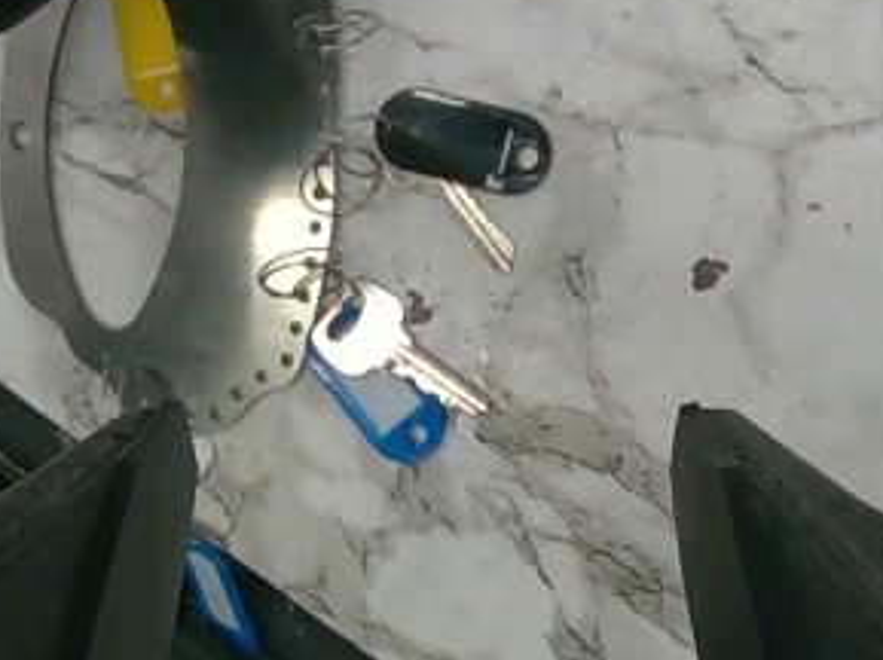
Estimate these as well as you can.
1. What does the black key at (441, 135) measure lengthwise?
~4.9 centimetres
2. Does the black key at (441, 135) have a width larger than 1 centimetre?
yes
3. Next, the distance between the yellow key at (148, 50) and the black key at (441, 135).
~9.7 centimetres
